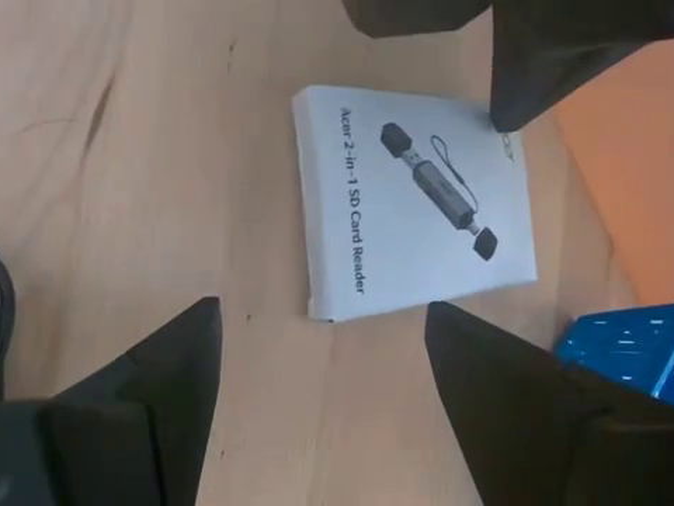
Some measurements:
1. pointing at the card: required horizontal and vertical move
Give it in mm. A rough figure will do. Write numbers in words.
forty millimetres right / thirteen millimetres up
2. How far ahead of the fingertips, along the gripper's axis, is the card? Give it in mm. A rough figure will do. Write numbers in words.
seventy-seven millimetres
